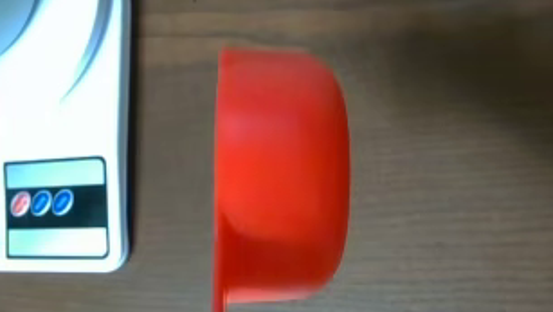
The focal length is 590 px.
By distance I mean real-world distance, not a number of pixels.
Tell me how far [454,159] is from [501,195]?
26 millimetres

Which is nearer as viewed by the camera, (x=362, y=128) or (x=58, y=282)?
(x=362, y=128)

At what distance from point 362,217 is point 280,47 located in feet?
0.330

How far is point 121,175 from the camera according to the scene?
308mm

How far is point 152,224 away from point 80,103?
7.8 centimetres

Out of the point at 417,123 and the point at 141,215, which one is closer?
the point at 417,123

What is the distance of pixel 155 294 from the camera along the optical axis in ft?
1.014

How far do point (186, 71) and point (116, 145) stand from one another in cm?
5.9

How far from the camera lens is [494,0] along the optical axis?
29.8cm

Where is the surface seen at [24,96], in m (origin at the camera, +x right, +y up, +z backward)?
(-0.140, 0.033, -0.312)

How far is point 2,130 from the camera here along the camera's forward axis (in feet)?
1.036

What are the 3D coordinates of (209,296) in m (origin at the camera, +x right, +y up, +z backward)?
(-0.036, -0.074, -0.302)

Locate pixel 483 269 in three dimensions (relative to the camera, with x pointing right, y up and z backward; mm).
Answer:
(94, -52, -276)

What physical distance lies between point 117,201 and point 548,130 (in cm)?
21.2

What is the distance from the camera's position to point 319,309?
0.289 metres

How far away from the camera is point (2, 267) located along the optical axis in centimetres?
32.0

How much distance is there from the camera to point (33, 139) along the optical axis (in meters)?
0.319

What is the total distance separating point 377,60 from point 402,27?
20mm

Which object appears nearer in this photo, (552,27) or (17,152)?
(552,27)

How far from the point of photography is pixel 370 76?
30.5 cm

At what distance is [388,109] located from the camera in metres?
0.300
